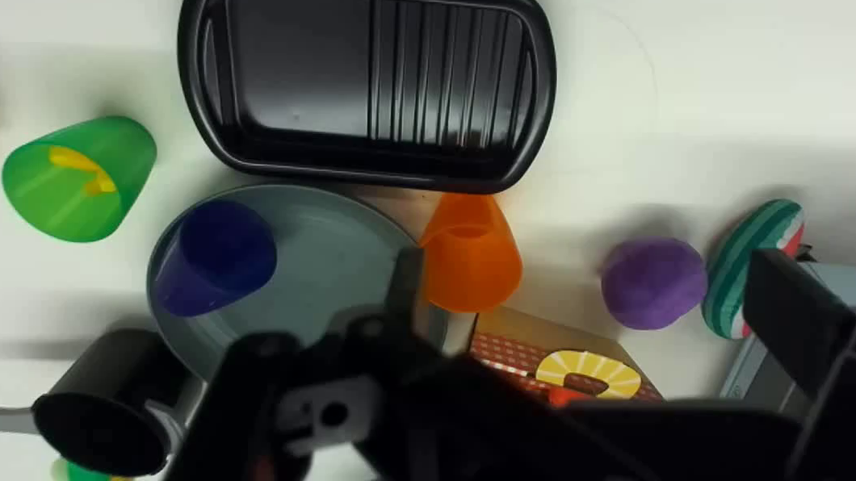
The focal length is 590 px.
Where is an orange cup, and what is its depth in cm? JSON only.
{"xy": [472, 255], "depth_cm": 48.6}
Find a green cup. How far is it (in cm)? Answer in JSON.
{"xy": [79, 177], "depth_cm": 44.2}
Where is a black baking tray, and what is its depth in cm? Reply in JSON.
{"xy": [299, 60], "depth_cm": 42.6}
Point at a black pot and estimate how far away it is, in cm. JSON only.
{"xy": [116, 404], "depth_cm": 47.7}
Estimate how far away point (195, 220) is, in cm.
44.6
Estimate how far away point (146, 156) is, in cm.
44.4
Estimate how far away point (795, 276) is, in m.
0.14
